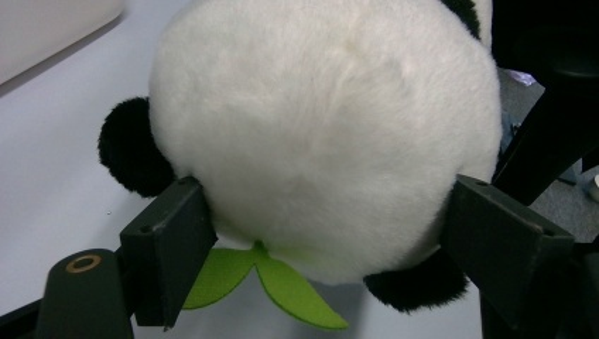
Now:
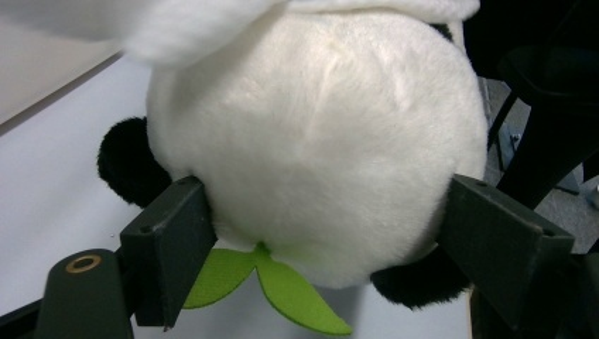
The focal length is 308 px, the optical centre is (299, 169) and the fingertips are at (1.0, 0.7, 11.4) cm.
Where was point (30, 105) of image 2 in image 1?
[34, 64]
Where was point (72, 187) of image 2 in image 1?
[71, 162]
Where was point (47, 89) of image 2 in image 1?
[52, 48]
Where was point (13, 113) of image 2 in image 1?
[16, 72]
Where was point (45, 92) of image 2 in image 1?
[50, 51]
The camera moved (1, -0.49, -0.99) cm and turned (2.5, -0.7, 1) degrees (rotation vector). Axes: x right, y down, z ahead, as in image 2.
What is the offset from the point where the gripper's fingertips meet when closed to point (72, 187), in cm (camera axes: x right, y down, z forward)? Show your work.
Match in image 1: (71, 162)
Lens distortion: small
With the camera's turn undone = (71, 162) rotated by (-2.5, 0.7, -1) degrees = (77, 179)
Shift in y = 179 - 187 = -8 px, too small to triangulate
Depth by eye ≈ 19.6 cm
Right of the camera ≈ -14.6 cm
Down from the camera ≈ 1.1 cm
Offset = (right, down, depth) - fingertips = (-14.6, 1.1, 19.6) - (1.0, 0.7, 11.4) = (-15.6, 0.4, 8.2) cm
If I closed now, would that point be between the fingertips? no
